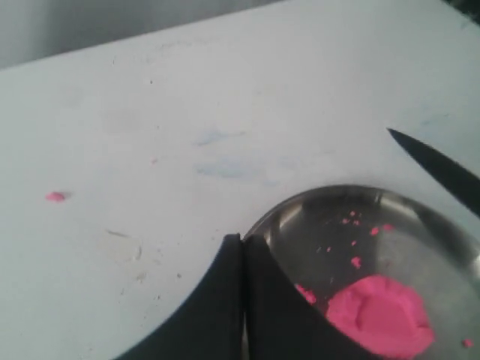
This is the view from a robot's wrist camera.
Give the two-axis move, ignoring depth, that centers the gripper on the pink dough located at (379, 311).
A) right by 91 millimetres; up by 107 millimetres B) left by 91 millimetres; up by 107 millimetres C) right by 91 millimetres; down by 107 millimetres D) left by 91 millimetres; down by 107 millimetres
C
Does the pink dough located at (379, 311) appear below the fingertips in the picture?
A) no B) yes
B
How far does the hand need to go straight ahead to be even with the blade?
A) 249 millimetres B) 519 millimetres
A
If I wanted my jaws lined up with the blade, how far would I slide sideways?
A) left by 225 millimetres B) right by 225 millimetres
B
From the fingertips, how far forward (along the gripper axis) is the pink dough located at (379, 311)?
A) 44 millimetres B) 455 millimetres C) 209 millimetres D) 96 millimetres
D
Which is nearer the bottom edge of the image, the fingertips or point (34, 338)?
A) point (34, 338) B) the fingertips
A
